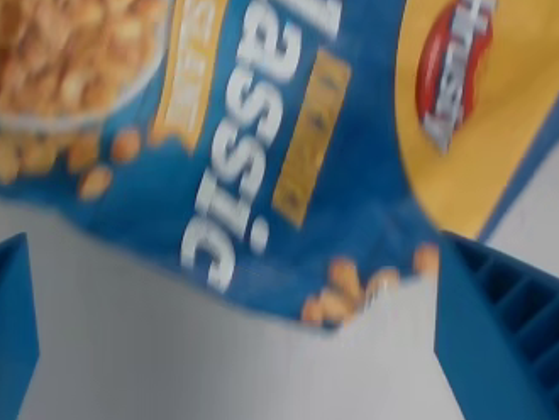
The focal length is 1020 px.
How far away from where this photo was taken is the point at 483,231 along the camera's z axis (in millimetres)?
321

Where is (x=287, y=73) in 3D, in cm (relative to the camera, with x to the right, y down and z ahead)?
(0.2, -4.2, 31.9)

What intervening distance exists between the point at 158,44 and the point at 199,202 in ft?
0.171

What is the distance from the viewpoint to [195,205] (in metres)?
0.335

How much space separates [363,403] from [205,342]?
0.064 meters

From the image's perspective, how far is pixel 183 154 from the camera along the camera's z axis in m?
0.332

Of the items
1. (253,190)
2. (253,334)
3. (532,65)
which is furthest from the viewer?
(253,334)

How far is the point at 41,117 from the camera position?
0.331 meters

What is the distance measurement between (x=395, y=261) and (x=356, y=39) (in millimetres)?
70

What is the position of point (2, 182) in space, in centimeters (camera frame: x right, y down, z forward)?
(-9.2, -0.9, 33.8)

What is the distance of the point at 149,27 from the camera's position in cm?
31.8

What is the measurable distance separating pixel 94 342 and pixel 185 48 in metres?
0.116

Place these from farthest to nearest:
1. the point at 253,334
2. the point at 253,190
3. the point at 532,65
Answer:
the point at 253,334, the point at 253,190, the point at 532,65

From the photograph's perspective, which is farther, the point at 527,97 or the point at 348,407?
the point at 348,407

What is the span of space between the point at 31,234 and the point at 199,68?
85 millimetres

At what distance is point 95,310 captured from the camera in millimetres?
363

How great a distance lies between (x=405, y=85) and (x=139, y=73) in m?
0.083

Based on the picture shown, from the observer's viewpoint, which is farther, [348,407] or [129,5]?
[348,407]

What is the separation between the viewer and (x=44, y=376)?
37.1 cm

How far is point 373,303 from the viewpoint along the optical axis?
367 mm

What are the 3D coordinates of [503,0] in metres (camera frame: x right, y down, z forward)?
(0.065, -0.060, 0.303)

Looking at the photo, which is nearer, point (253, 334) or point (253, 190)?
point (253, 190)

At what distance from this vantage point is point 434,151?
12.44 inches
